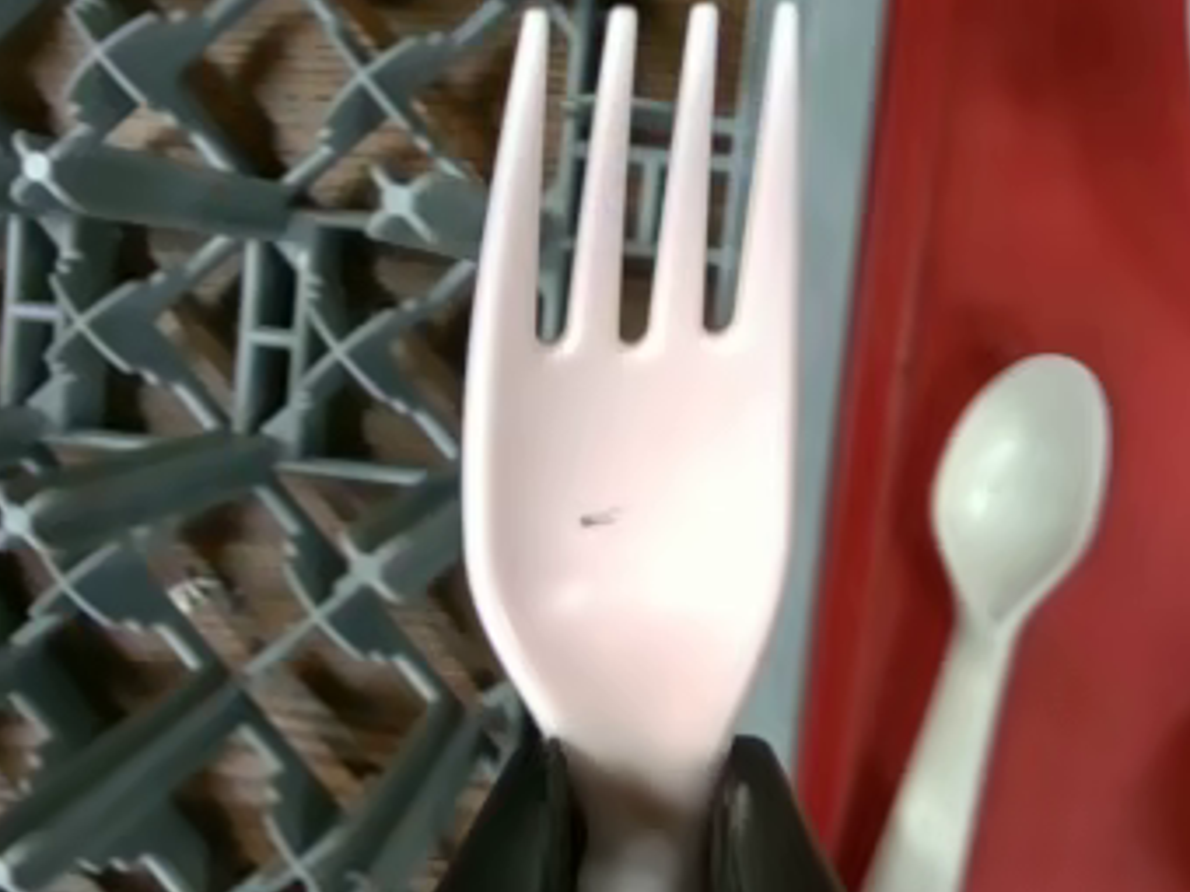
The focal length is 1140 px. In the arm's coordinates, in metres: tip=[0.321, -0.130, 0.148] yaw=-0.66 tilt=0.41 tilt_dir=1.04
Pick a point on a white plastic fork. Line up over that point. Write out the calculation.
White plastic fork: pixel (670, 564)
Where the gripper would land: (641, 800)
Error right in the picture ≈ 0.002 m
Error up in the picture ≈ 0.019 m
Picture right, in the arm's axes = (cos(yaw), sin(yaw)) = (cos(-0.66), sin(-0.66)) = (0.790, -0.613)
Picture up, in the arm's axes = (-sin(yaw), cos(yaw)) = (0.613, 0.790)
Move = error right × picture right + error up × picture up = 0.002 × (0.790, -0.613) + 0.019 × (0.613, 0.790) = (0.013, 0.014) m
Target = tip + move = (0.321, -0.130) + (0.013, 0.014) = (0.334, -0.116) m
Distance to move = √(0.013² + 0.014²) = 0.019 m
Lined up to begin with (within 0.02 m)? 0.019 < 0.02, so yes
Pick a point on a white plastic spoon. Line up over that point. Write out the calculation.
White plastic spoon: pixel (1027, 449)
Where the gripper would land: (641, 800)
Error right in the picture ≈ 0.069 m
Error up in the picture ≈ 0.017 m
Picture right, in the arm's axes = (cos(yaw), sin(yaw)) = (cos(-0.66), sin(-0.66)) = (0.790, -0.613)
Picture up, in the arm's axes = (-sin(yaw), cos(yaw)) = (0.613, 0.790)
Move = error right × picture right + error up × picture up = 0.069 × (0.790, -0.613) + 0.017 × (0.613, 0.790) = (0.065, -0.029) m
Target = tip + move = (0.321, -0.130) + (0.065, -0.029) = (0.386, -0.159) m
Distance to move = √(0.065² + (-0.029)²) = 0.071 m
Lined up to begin with (within 0.02 m)? 0.071 ≥ 0.02, so no
